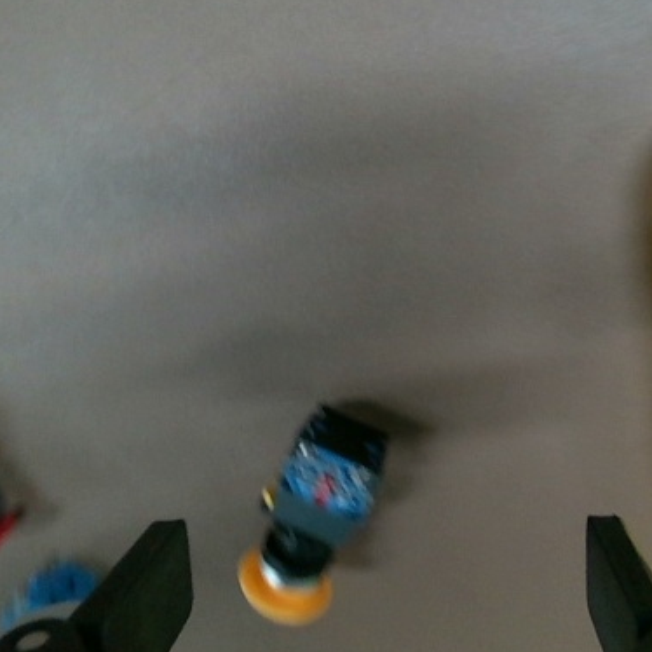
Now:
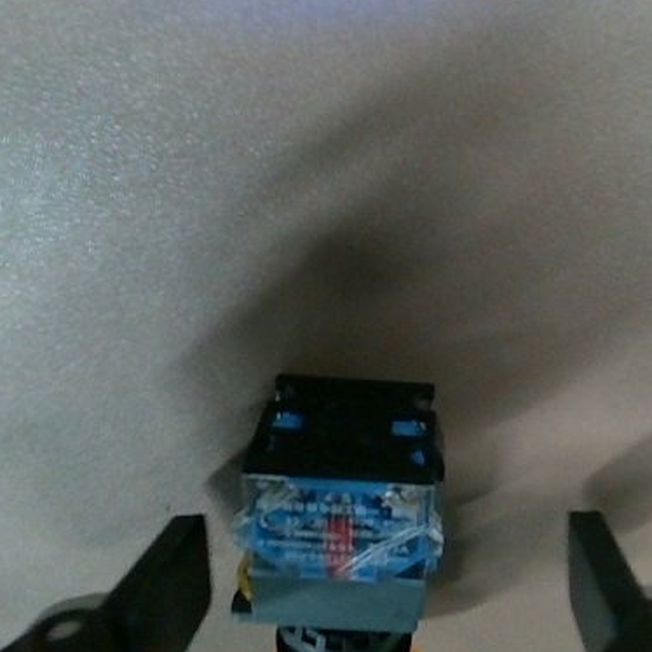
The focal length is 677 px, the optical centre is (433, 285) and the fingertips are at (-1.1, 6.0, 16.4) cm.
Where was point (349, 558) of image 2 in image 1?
[326, 497]
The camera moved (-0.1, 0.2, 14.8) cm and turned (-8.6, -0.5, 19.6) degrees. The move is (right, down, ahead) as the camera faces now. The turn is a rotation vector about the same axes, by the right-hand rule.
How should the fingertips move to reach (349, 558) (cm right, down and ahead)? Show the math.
In image 1: (326, 497)
Lens distortion: small
Corrected for the turn = (326, 497) rotated by (8.6, 0.5, -19.6) degrees = (393, 413)
Disparity in y = 413 - 558 = -145 px
Pixels from centre = 413 - 285 = 128 px
Depth = (focal length × move down - pixels from centre × move ahead) / disparity = (677 × 0.2 - 128 × 14.8) / (-145) = (135.4 - 1894.4) / (-145) = -1759 / (-145) = 12.1 cm
Right of the camera = (x - centre x) × depth / focal length = (349 - 433) × 12.1 / 677 = -1.5 cm
Down from the camera = (y - centre y) × depth / focal length = (558 - 285) × 12.1 / 677 = 4.9 cm
From the fingertips = (right, down, depth) - fingertips = (-1.5, 4.9, 12.1) - (-1.1, 6.0, 16.4) = (-0.4, -1.1, -4.3) cm
Between the fingers? maybe
